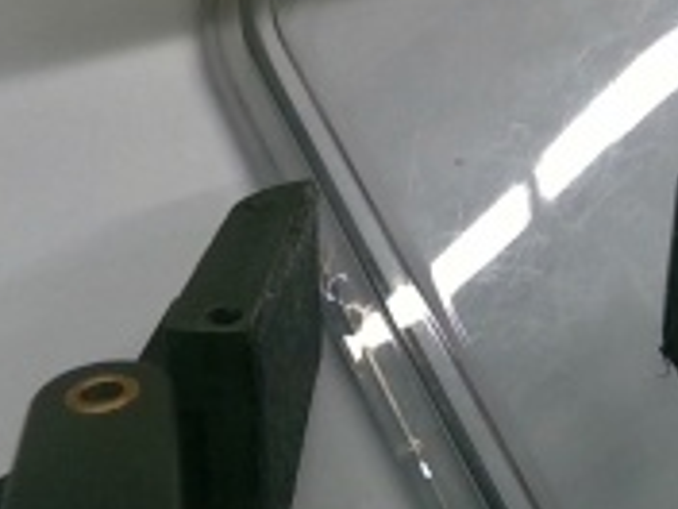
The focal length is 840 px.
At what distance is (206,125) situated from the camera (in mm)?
120

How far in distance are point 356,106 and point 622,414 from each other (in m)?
0.058

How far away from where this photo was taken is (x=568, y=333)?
0.114 metres

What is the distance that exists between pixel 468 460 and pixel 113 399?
0.178 feet

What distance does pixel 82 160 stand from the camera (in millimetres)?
115

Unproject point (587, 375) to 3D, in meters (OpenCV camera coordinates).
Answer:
(0.034, 0.016, 0.111)

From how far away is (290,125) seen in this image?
122 millimetres

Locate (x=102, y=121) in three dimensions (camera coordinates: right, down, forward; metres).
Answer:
(-0.033, -0.019, 0.118)

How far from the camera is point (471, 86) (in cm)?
13.0

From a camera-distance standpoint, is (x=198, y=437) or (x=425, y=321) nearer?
(x=198, y=437)

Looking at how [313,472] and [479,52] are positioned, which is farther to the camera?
[479,52]

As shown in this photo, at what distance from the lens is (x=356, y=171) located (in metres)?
0.120

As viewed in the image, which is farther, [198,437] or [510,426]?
[510,426]

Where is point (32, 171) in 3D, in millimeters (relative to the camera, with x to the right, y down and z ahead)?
(-40, -11, 113)

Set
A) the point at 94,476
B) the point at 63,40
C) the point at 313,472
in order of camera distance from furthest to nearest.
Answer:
the point at 63,40
the point at 313,472
the point at 94,476

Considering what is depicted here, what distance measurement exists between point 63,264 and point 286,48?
46 millimetres

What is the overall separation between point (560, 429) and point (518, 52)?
6.2 cm

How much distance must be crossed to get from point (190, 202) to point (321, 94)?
0.026 meters

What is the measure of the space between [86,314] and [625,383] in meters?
0.071

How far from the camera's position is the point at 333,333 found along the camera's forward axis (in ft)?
0.342

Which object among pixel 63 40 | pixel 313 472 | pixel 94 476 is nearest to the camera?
pixel 94 476

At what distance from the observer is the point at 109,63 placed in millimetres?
121

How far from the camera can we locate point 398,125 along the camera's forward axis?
124 mm
